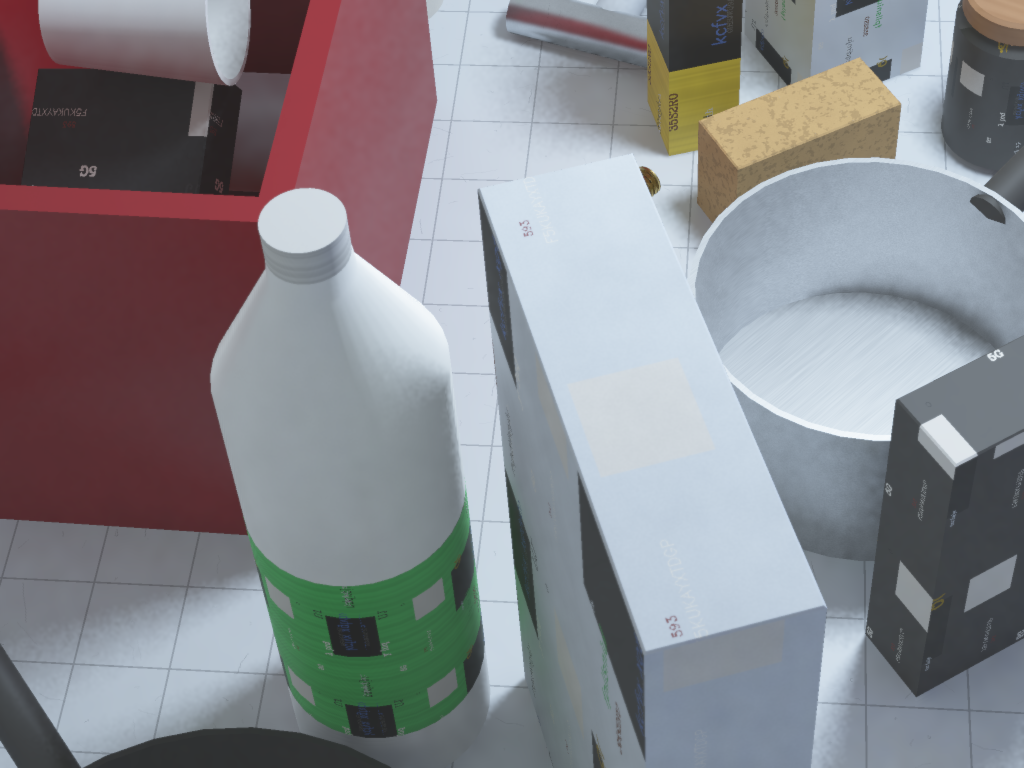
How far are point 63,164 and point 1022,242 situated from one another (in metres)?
0.452

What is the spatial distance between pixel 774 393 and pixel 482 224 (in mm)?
358

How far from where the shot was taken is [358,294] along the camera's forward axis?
2.474ft

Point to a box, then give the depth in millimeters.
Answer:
(795, 132), 1100 millimeters

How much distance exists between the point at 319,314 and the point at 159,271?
16.7 centimetres

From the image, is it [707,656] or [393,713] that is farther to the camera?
[393,713]

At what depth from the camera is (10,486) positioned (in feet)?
3.379

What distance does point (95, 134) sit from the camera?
103.4cm

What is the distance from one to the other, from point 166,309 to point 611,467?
1.027ft

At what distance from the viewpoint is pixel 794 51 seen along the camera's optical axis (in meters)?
1.183

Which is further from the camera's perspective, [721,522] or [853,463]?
[853,463]

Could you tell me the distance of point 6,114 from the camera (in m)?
1.073

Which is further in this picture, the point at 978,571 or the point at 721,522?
the point at 978,571

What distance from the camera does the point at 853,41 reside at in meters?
1.172

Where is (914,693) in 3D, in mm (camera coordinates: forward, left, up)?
(962, -177, -136)

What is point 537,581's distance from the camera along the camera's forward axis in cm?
83.9

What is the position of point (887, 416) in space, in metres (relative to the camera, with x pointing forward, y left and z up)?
(1.057, -0.182, -0.016)

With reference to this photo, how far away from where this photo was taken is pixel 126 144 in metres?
1.028
